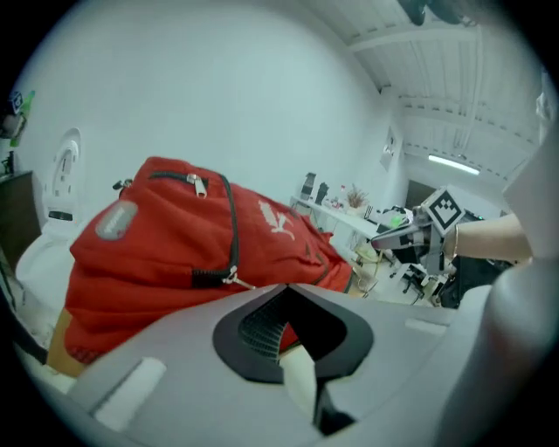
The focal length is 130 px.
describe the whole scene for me A red bag with zippers and a pale animal logo lies just beyond the black and grey gripper parts at the bottom of the frame. Behind it is a plain white wall, with a white table holding a plant and small items further back. On the right, an arm is near a device with a black-and-white square marker, under a white ribbed ceiling.
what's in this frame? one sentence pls A wrist or gripper camera view of a red bag with dark zippers lying in front of the gripper, in a white-walled room.
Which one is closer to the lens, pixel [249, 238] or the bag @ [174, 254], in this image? bag @ [174, 254]
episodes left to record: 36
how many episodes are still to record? 36 episodes
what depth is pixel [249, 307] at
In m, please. 0.068
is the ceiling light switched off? No, it's lit.
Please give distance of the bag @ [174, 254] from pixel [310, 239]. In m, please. 0.267
